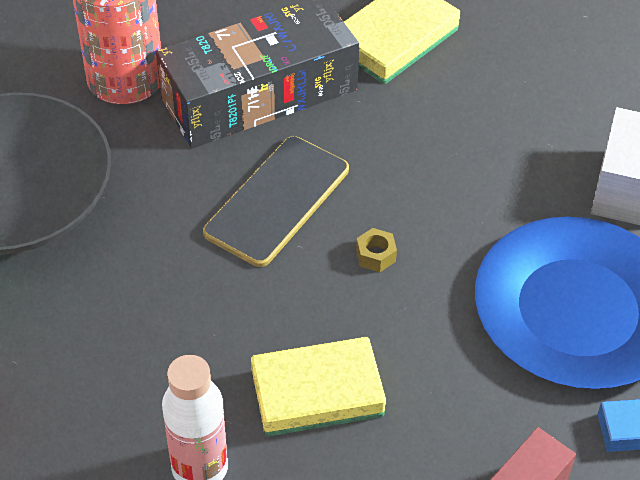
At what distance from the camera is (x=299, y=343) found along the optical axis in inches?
44.95

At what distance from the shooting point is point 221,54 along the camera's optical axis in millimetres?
1265

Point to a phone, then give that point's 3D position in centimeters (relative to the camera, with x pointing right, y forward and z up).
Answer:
(275,201), at (-4.0, 122.8, 3.5)

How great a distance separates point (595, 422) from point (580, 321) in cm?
9.7

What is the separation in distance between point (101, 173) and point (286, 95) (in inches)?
7.62

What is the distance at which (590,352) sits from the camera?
1.134m

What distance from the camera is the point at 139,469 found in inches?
41.96

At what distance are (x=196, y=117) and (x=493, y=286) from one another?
31.4 cm

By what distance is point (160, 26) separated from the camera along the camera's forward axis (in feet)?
4.533

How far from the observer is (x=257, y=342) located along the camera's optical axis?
114.2 cm

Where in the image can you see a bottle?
(194, 421)

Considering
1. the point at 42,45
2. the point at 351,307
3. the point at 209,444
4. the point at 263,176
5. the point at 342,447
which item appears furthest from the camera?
the point at 42,45

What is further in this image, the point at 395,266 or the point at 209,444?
the point at 395,266

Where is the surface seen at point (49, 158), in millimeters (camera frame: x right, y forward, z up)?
(-250, 1259, 75)

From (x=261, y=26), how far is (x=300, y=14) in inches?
1.60

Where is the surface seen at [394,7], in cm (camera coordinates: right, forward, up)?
(7.5, 136.5, 23.3)

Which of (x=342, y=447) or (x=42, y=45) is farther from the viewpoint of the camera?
(x=42, y=45)

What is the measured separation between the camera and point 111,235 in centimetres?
121.2

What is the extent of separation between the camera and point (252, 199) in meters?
1.229
